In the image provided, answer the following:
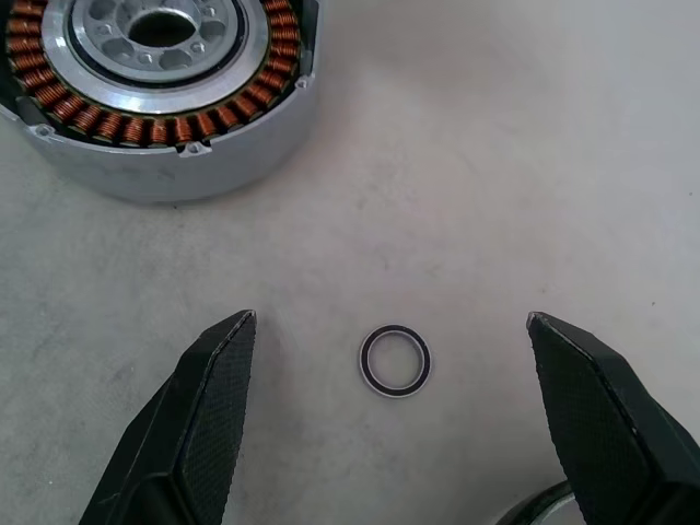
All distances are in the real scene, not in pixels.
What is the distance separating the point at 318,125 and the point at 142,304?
0.08 metres

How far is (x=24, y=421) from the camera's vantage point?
0.10 metres

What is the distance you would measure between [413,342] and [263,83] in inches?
3.30

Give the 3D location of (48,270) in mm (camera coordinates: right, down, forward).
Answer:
(-78, 2, 112)

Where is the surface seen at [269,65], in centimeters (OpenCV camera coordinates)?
(-2.1, -5.6, 12.1)

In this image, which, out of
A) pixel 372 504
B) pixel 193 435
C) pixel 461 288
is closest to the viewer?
pixel 193 435

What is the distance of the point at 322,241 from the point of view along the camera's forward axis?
127 millimetres

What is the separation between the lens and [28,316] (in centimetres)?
10.8

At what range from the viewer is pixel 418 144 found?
5.71 inches

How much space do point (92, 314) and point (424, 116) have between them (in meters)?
0.12

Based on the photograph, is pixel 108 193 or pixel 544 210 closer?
pixel 108 193

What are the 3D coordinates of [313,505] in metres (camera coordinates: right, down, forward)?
(-0.008, 0.059, 0.104)

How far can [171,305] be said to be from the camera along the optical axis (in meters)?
0.11

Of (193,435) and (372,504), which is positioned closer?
(193,435)

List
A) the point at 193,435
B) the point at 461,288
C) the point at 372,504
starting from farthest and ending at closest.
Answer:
1. the point at 461,288
2. the point at 372,504
3. the point at 193,435

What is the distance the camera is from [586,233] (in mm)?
144

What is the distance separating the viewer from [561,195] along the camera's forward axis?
14.8 cm

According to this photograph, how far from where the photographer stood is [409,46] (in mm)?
159

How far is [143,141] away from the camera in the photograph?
10.9 centimetres

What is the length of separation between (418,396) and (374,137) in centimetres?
8.3

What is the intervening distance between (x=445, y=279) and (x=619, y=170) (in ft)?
0.28

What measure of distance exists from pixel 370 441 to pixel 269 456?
26 mm
